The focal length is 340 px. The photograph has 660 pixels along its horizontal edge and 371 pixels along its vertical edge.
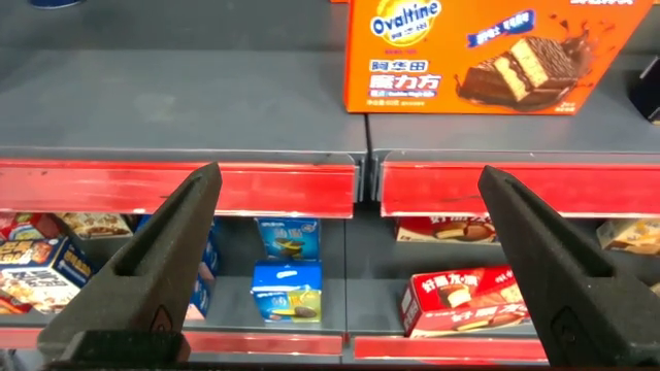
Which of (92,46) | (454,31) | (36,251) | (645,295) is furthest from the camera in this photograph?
(36,251)

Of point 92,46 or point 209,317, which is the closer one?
point 92,46

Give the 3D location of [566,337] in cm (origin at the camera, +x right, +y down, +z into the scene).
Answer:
(5.7, 3.7, 8.0)

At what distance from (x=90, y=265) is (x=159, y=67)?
0.379m

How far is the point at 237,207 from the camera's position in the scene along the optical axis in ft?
0.790

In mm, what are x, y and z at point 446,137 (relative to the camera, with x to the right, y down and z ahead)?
(83, -33, 236)

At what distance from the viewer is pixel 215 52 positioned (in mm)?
322

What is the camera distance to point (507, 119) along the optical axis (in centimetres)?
24.9

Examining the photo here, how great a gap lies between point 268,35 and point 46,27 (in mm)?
243

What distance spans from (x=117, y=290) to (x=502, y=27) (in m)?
0.232

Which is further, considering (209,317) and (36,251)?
(209,317)

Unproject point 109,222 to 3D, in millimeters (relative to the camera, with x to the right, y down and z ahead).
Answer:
(-396, 68, 606)

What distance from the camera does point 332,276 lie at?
60.8 cm

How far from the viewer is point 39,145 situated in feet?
0.787

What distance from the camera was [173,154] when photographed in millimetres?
236

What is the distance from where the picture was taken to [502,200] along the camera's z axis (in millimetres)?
109

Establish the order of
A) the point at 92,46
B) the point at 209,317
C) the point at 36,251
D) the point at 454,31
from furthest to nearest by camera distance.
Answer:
the point at 209,317 → the point at 36,251 → the point at 92,46 → the point at 454,31

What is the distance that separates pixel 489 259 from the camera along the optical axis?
61.8cm

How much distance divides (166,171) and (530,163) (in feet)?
0.816

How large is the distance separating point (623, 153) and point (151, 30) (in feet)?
1.417

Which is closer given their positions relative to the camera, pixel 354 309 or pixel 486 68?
pixel 486 68

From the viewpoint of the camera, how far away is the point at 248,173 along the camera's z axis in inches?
9.03

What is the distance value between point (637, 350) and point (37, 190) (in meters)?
0.322
